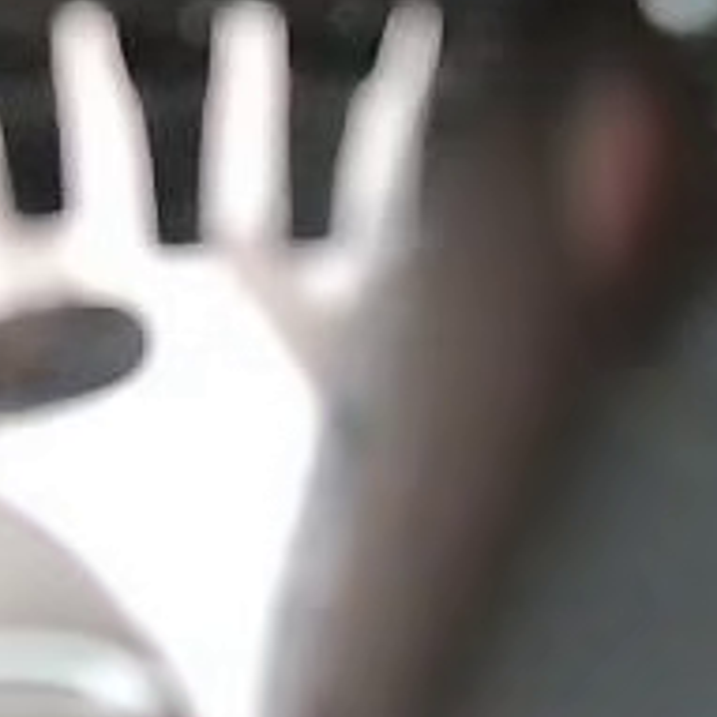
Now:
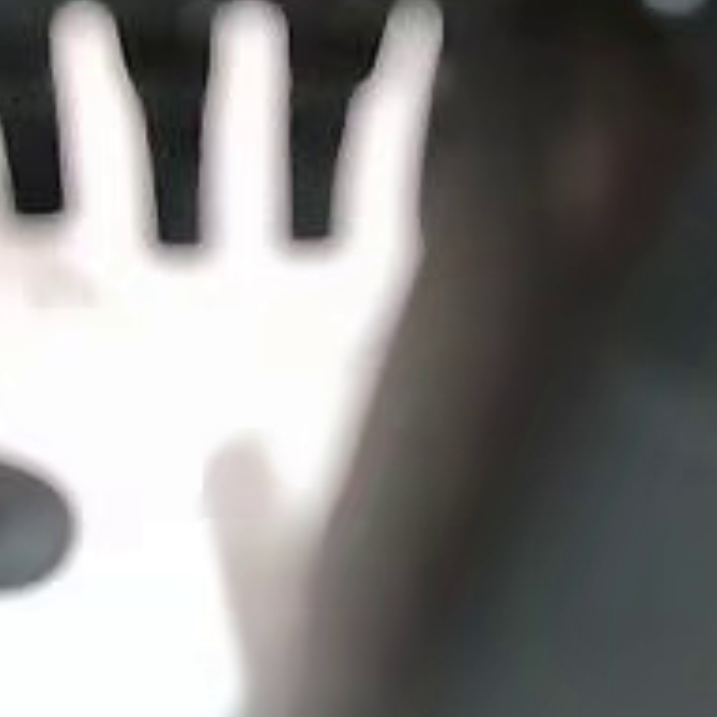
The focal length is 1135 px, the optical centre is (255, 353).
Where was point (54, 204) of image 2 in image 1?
on the gripper
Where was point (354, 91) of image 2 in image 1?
on the gripper
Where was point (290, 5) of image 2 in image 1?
on the gripper
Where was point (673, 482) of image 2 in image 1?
on the gripper
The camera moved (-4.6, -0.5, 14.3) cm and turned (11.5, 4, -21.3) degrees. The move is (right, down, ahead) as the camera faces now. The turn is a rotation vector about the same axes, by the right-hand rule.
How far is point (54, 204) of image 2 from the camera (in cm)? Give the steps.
Match in image 1: it moves with the camera, so can't triangulate
Depth ≈ 19.5 cm
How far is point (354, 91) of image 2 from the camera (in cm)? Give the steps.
Match in image 1: it moves with the camera, so can't triangulate
Depth ≈ 16.5 cm
